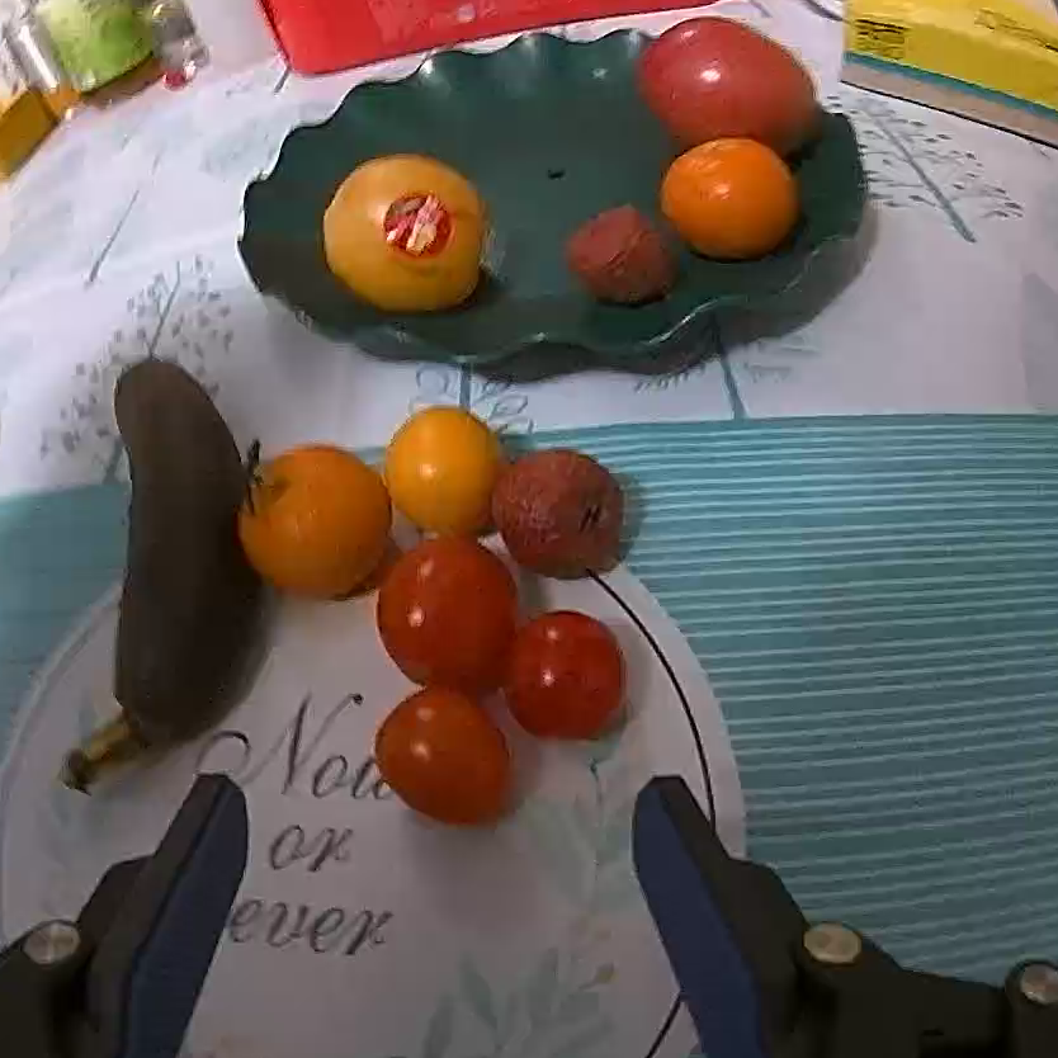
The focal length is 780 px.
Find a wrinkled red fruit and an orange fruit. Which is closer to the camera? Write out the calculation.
Wrinkled red fruit: at (560, 506), depth ≈ 17.5 cm
Orange fruit: at (728, 190), depth ≈ 20.9 cm
Comparison: 17.5 < 20.9
Closer to the camera: wrinkled red fruit
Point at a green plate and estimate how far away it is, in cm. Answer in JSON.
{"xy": [546, 122], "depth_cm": 30.1}
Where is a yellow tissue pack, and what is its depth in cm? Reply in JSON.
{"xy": [933, 31], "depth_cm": 23.8}
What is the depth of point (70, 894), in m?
0.181
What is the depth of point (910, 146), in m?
0.258
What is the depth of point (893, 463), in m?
0.187
